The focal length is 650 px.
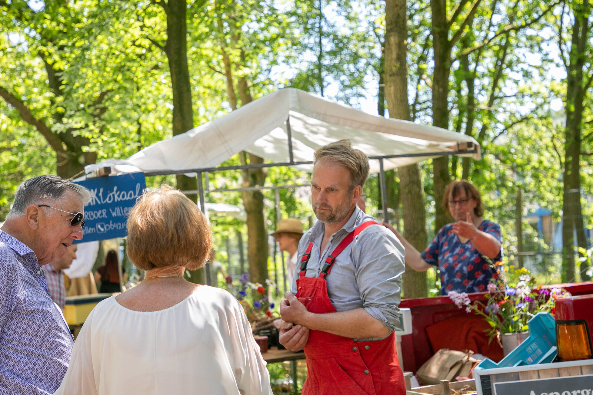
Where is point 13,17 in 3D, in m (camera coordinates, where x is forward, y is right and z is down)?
(14.50, -6.16, -3.92)

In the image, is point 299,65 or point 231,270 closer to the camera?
point 299,65

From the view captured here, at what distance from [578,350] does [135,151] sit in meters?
14.7

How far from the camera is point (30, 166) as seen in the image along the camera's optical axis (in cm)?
2067

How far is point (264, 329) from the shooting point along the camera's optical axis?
5.83m

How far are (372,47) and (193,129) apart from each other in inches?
514

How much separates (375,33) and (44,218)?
53.8 feet

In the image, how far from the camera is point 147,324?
6.79 ft

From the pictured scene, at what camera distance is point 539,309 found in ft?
14.5

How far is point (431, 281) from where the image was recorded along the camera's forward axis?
16.6 m

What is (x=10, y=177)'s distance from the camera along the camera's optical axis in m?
22.1

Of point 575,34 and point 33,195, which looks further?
point 575,34

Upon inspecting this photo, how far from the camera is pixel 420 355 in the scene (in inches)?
176

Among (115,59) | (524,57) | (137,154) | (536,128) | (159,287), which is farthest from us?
(536,128)

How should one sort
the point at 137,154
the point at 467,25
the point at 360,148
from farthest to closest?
the point at 467,25, the point at 360,148, the point at 137,154

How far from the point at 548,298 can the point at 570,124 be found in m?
11.2

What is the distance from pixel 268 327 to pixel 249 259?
916 centimetres

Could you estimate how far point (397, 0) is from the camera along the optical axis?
787 centimetres

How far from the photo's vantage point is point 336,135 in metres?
7.01

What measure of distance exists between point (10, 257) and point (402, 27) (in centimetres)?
629

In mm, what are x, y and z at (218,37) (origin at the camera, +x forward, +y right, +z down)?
(11590, -1376, -2823)

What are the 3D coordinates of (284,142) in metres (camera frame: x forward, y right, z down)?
(7.84, -0.14, -0.66)

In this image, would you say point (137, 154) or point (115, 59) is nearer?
point (137, 154)
